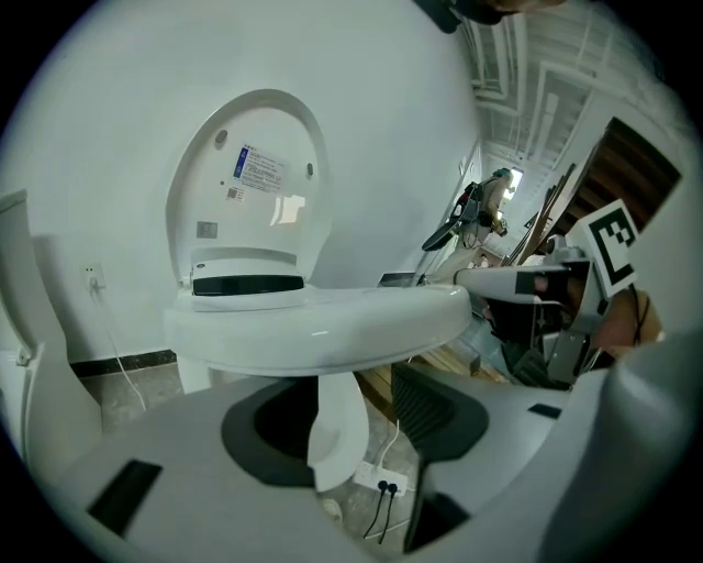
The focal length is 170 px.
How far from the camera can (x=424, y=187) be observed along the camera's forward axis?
1.146 meters

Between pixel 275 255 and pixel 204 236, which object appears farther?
pixel 275 255

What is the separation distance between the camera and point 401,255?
1.502 m

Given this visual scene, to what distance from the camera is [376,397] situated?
727 mm

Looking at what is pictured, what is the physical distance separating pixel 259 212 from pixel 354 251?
2.119 feet

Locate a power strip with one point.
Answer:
(379, 475)

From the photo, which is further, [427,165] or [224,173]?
[427,165]

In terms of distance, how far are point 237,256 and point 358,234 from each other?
673 mm

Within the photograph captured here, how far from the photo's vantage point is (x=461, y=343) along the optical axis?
1035 mm

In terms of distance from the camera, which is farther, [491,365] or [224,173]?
[491,365]

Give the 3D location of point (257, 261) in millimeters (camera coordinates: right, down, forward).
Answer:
(-266, -61, 435)

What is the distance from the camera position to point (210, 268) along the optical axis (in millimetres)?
329

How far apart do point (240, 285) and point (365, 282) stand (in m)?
1.006

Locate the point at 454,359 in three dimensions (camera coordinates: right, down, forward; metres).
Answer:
(0.692, 0.513, 0.950)

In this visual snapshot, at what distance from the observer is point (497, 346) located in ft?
3.830

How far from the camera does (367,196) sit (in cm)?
80.4

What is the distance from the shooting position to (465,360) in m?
0.976

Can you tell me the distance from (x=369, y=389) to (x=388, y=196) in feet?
3.538
